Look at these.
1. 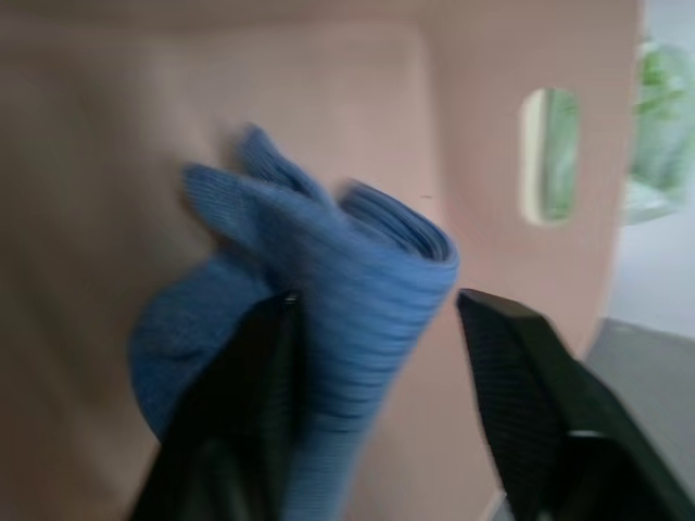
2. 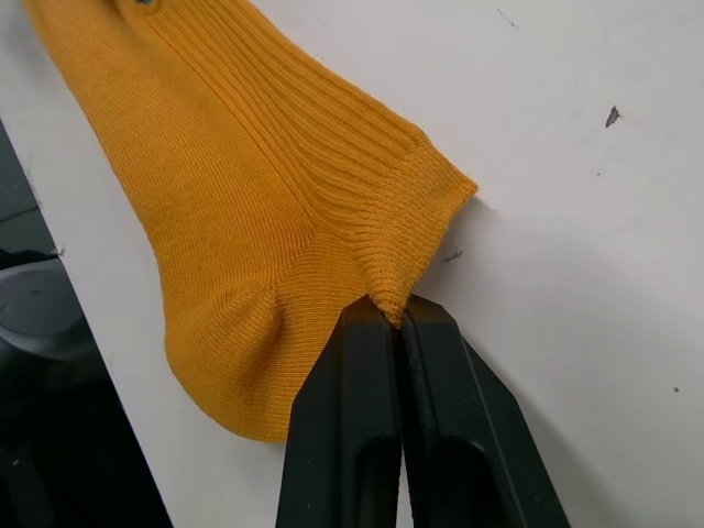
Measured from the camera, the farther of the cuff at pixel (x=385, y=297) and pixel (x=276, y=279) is pixel (x=276, y=279).
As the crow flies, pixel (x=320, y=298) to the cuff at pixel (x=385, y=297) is 1 in.
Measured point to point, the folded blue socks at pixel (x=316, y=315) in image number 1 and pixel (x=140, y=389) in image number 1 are 2 in apart.
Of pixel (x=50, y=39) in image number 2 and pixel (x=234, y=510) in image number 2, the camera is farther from pixel (x=50, y=39) in image number 2.
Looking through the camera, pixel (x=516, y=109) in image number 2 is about 5 in away.
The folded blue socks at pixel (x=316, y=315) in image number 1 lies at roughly 3 in from the camera.
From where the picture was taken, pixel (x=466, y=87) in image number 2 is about 5 in away.
